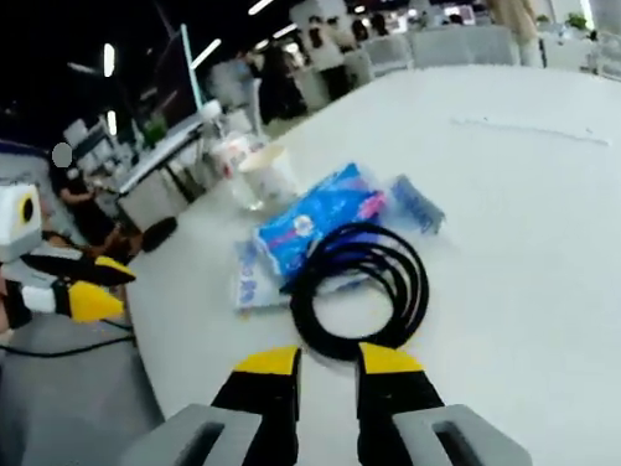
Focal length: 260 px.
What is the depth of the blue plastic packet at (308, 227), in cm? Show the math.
True span ≈ 12.9 cm
Edge pixels: (268, 256), (370, 184)
Apparent span = √((370 - 268)² + (256 - 184)²) = 125 px
Distance = focal length · true span / apparent span = 260 · 12.9 / 125 = 26.8 cm
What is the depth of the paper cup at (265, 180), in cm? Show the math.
True span ≈ 5.8 cm
Edge pixels: (250, 188), (292, 167)
Apparent span = √((292 - 250)² + (188 - 167)²) = 47 px
Distance = focal length · true span / apparent span = 260 · 5.8 / 47 = 32.1 cm
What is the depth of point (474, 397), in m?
0.113
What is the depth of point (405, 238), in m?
0.221
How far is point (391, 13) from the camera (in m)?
2.515
